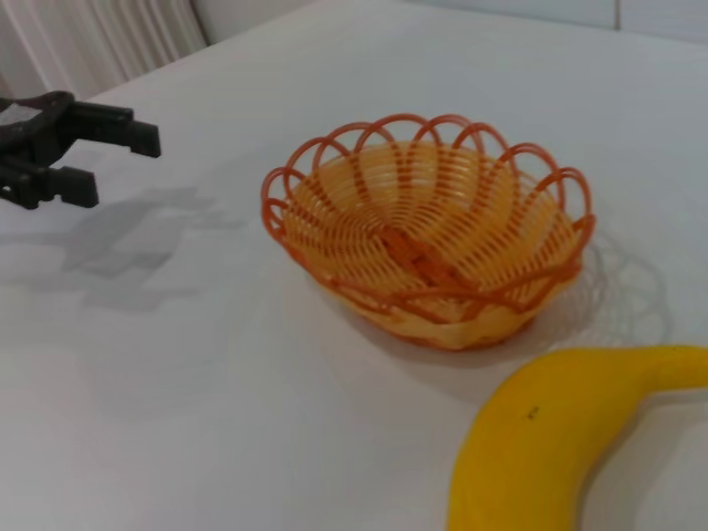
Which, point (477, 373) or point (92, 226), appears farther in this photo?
point (92, 226)

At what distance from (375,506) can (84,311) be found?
0.224 metres

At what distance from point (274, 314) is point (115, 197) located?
22.7cm

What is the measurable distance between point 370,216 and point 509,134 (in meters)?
0.123

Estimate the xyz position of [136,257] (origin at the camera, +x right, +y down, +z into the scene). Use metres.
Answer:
(-0.137, -0.006, 0.410)

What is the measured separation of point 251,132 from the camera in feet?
1.730

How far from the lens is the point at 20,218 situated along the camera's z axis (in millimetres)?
503

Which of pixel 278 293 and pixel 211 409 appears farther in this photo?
pixel 278 293

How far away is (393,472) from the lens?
23.5cm

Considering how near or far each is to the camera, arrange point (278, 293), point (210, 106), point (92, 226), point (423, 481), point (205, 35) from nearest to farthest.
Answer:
point (423, 481), point (278, 293), point (92, 226), point (210, 106), point (205, 35)

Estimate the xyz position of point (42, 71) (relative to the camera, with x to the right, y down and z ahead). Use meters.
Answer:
(-0.706, -0.434, 1.499)

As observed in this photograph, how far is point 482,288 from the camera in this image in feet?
0.967

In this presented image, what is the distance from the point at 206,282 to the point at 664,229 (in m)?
0.231

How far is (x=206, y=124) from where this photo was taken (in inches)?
22.32

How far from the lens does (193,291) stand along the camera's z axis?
36.2cm

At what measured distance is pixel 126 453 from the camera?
277 millimetres

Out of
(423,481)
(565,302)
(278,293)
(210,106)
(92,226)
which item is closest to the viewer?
(423,481)

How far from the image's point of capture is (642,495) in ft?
0.663

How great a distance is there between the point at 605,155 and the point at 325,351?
19.2cm

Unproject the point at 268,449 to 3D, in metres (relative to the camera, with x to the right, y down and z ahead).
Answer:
(-0.036, 0.070, 0.258)

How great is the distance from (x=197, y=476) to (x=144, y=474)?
0.024 metres

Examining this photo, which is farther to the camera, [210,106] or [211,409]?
[210,106]

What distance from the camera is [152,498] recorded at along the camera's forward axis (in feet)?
0.834
